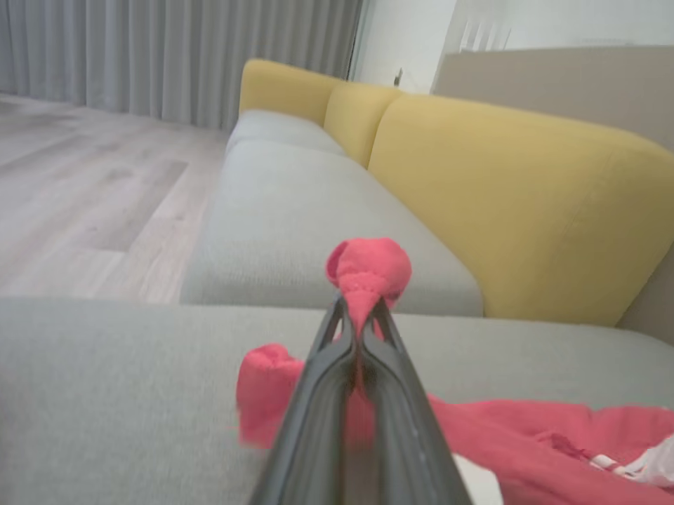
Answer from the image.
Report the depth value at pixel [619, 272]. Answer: Close to 0.63 metres.
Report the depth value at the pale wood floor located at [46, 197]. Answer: Close to 1.40 metres.
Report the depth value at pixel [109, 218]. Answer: Close to 1.35 metres.
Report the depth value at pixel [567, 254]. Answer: Close to 0.60 metres.
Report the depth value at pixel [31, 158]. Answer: Close to 1.74 metres.
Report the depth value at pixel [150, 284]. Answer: Close to 1.03 metres.
